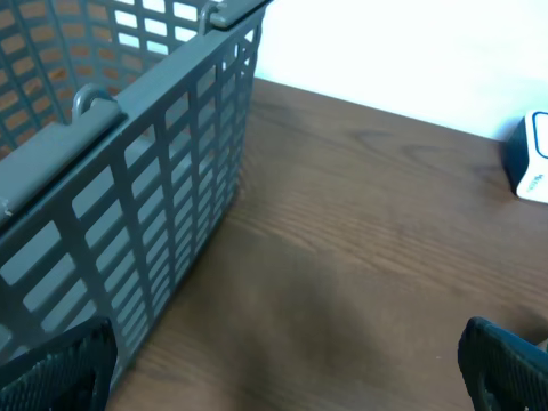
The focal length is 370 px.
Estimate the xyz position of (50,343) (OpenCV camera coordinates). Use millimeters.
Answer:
(-48, 29, 80)

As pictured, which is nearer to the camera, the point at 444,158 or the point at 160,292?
the point at 160,292

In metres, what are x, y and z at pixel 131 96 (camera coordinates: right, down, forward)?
(-0.059, -0.046, 0.156)

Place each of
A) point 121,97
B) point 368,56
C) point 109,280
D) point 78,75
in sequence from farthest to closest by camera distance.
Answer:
point 368,56 > point 78,75 > point 109,280 > point 121,97

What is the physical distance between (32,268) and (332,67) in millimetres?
590

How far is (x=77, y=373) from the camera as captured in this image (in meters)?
0.09

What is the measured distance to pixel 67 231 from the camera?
155 millimetres

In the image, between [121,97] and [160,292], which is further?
[160,292]

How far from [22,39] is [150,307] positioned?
318mm

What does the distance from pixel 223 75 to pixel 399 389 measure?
31.5 centimetres

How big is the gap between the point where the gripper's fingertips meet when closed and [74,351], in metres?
0.05

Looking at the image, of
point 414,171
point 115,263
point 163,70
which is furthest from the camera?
point 414,171

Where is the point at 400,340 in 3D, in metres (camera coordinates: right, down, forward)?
(0.129, 0.138, 0.373)

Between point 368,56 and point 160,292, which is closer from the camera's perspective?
point 160,292

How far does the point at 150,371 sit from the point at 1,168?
0.28 metres

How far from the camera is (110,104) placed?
5.42 inches

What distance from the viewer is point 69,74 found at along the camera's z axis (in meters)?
0.44

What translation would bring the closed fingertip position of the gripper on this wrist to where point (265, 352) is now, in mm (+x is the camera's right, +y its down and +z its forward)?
(-10, 107, 261)

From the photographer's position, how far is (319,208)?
0.48 metres

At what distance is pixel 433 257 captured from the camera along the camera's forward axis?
1.465 feet

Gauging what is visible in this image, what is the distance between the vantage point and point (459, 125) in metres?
0.63

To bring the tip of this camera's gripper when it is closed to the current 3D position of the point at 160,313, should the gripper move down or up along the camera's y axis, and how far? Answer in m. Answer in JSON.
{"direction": "down", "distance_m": 0.069}

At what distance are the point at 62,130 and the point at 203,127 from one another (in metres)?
0.14

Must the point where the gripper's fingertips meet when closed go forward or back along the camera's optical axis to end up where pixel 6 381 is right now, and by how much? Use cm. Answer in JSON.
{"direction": "back", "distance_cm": 2.9}

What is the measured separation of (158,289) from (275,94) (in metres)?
0.45

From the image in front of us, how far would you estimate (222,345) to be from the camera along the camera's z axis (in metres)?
0.36

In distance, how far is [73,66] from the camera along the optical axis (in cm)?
43.8
